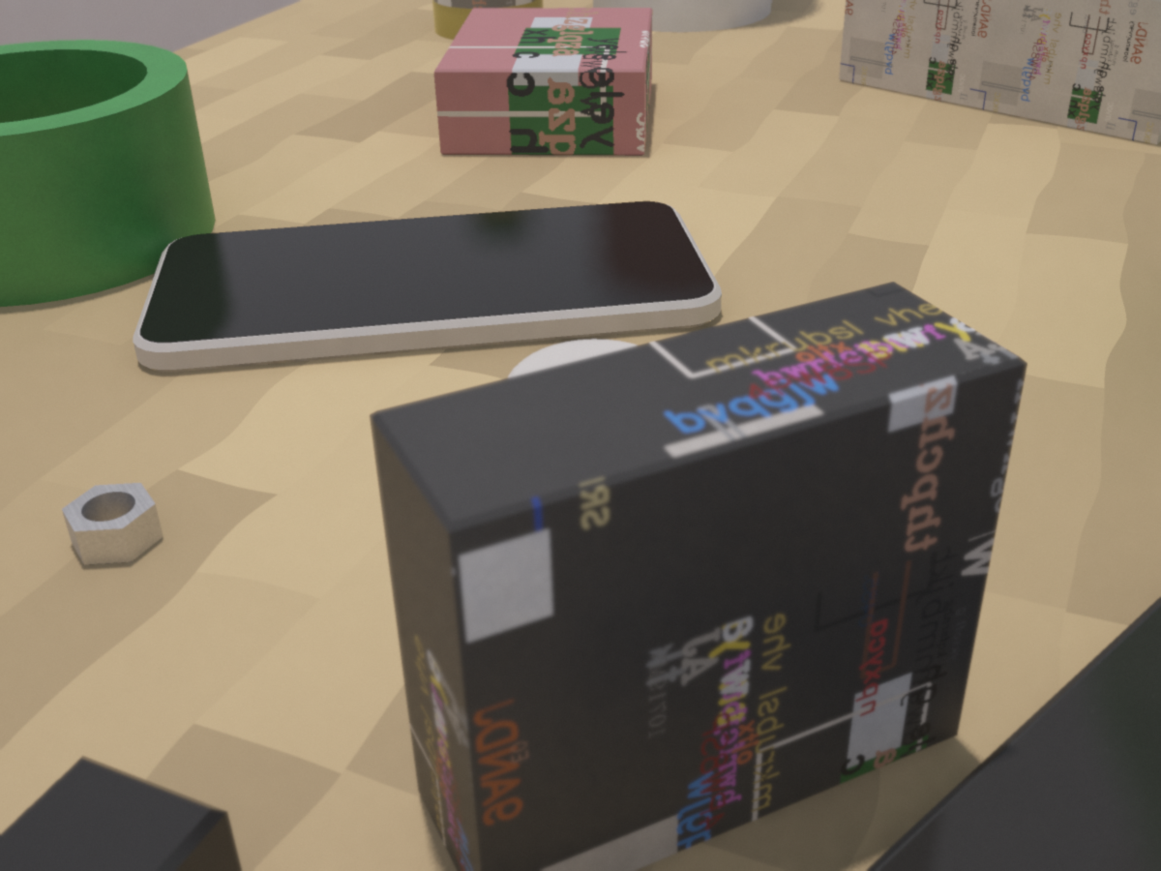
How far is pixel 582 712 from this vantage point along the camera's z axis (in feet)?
0.533

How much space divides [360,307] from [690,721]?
0.186 metres

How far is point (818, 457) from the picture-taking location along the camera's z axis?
0.522ft

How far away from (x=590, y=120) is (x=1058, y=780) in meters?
0.307

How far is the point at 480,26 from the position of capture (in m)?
0.482

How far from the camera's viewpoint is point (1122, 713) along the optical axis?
0.198 meters

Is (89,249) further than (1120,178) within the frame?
No

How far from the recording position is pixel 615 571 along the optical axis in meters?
0.153

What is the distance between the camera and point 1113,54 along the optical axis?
17.24 inches

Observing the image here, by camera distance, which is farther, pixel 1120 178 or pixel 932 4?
pixel 932 4

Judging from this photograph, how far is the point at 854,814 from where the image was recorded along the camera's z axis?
0.193 meters

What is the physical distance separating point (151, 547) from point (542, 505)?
0.458 ft

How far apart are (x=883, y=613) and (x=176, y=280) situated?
0.235m

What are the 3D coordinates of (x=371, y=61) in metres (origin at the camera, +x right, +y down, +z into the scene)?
(-0.093, -0.165, 0.556)

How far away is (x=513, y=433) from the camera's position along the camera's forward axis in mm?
155

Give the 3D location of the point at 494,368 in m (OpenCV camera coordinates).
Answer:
(-0.021, -0.017, 0.315)

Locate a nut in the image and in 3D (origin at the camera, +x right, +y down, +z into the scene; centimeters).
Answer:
(112, 524), at (-9.2, 1.7, 24.7)

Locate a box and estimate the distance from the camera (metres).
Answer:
[692, 575], 0.159 metres
